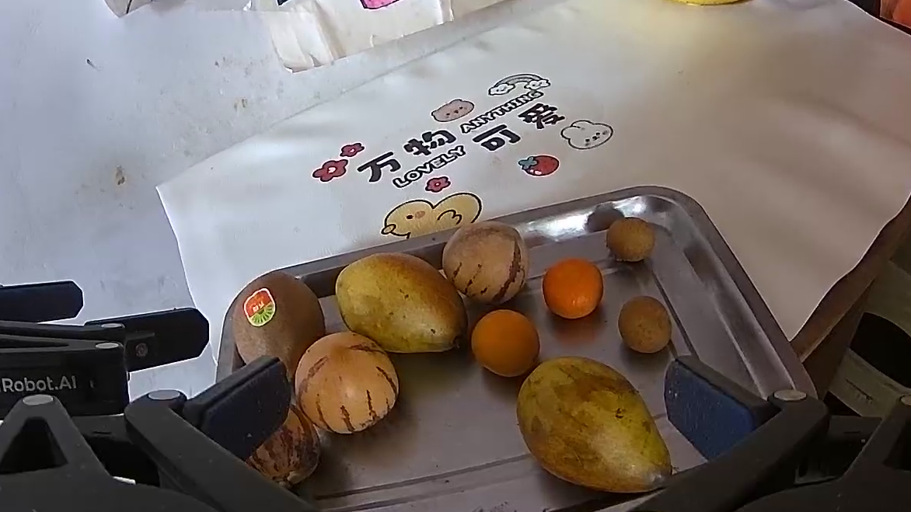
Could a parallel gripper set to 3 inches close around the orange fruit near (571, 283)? yep
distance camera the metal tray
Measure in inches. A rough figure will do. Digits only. 11
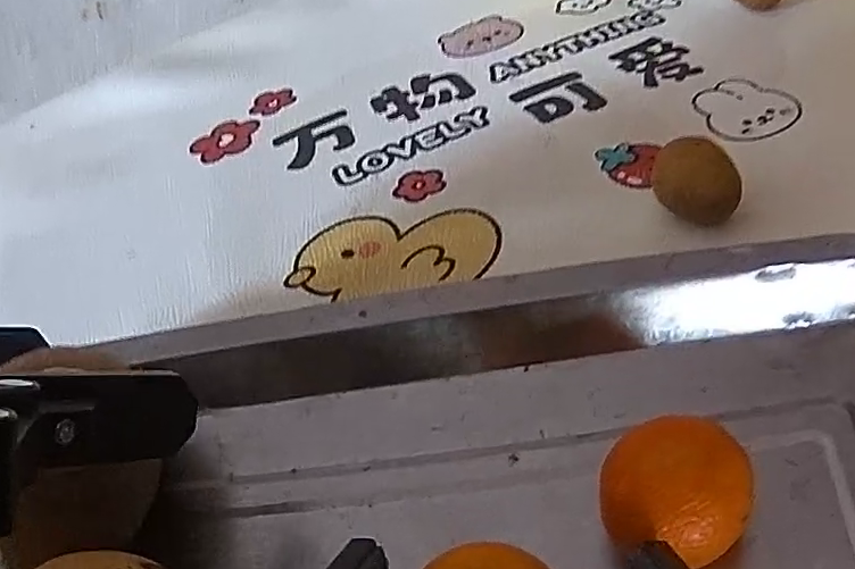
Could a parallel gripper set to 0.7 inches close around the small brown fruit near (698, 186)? nope
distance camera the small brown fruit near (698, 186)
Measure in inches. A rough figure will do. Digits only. 10
